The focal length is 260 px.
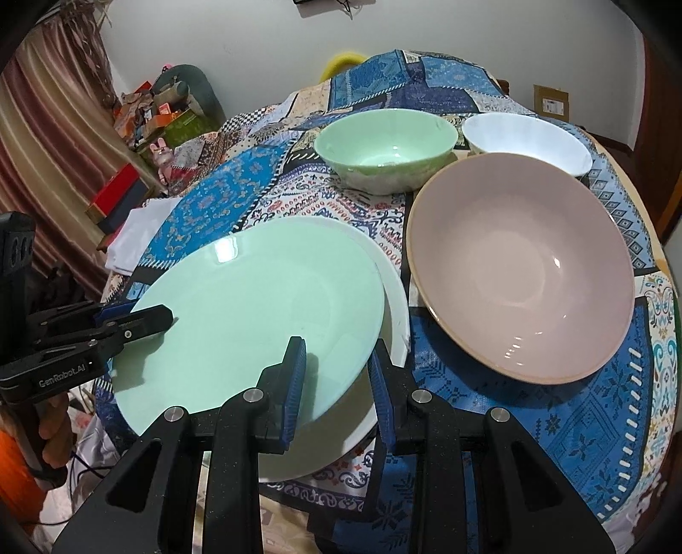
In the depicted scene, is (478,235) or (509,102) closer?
(478,235)

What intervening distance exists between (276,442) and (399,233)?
6.55 inches

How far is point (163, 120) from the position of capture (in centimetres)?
109.3

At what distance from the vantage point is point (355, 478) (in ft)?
0.361

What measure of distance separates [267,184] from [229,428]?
1.047ft

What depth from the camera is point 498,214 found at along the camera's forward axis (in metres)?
0.165

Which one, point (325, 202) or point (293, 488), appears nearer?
point (293, 488)

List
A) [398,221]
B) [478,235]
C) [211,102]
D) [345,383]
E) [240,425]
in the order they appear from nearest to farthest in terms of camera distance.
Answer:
[240,425] < [345,383] < [478,235] < [398,221] < [211,102]

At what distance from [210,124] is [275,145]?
1.487 meters

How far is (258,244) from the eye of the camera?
7.30 inches

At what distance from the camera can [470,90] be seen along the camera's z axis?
1.354 ft

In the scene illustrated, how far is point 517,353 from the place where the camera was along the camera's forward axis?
116 mm

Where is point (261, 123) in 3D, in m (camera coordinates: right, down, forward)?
(-0.219, -0.484, 0.675)

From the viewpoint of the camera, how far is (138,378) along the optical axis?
0.122m

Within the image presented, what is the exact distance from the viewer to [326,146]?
24.9cm

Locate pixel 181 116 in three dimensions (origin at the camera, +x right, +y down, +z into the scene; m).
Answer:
(-0.938, -1.033, 1.185)

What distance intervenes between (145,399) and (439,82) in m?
0.732
